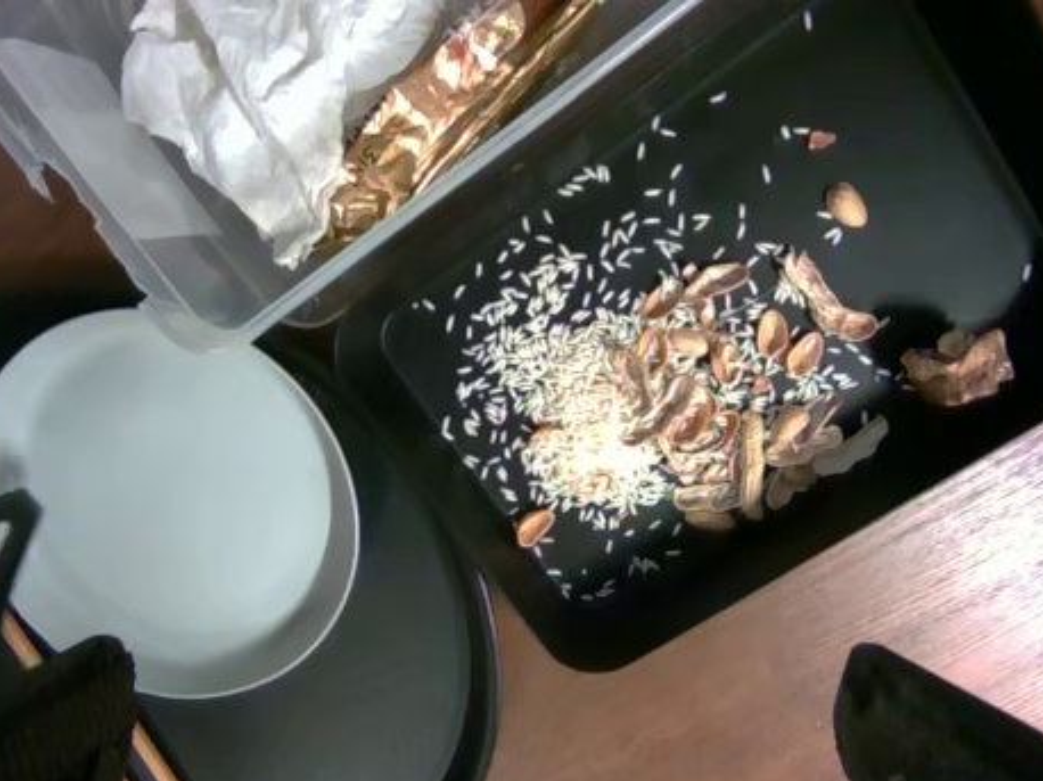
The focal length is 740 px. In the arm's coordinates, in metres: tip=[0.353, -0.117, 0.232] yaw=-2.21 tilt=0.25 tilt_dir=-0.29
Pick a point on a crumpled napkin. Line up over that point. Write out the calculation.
Crumpled napkin: at (272, 92)
Spot straight below the gripper: (531, 381)
Error right in the picture ≈ -0.094 m
Error up in the picture ≈ 0.113 m
Picture right, in the arm's axes = (cos(yaw), sin(yaw)) = (cos(-2.21), sin(-2.21)) = (-0.597, -0.803)
Picture up, in the arm's axes = (-sin(yaw), cos(yaw)) = (0.803, -0.597)
Move = error right × picture right + error up × picture up = -0.094 × (-0.597, -0.803) + 0.113 × (0.803, -0.597) = (0.147, 0.008) m
Target = tip + move = (0.353, -0.117) + (0.147, 0.008) = (0.500, -0.109) m
Distance to move = √(0.147² + 0.008²) = 0.147 m
Lined up before the move (within 0.02 m)? 0.147 ≥ 0.02, so no
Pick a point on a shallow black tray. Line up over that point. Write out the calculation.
Shallow black tray: at (921, 183)
Spot straight below the gripper: (531, 381)
Error right in the picture ≈ 0.159 m
Error up in the picture ≈ 0.086 m
Picture right, in the arm's axes = (cos(yaw), sin(yaw)) = (cos(-2.21), sin(-2.21)) = (-0.597, -0.803)
Picture up, in the arm's axes = (-sin(yaw), cos(yaw)) = (0.803, -0.597)
Move = error right × picture right + error up × picture up = 0.159 × (-0.597, -0.803) + 0.086 × (0.803, -0.597) = (-0.026, -0.179) m
Target = tip + move = (0.353, -0.117) + (-0.026, -0.179) = (0.327, -0.296) m
Distance to move = √((-0.026)² + (-0.179)²) = 0.181 m
Lined up before the move (within 0.02 m)? 0.181 ≥ 0.02, so no
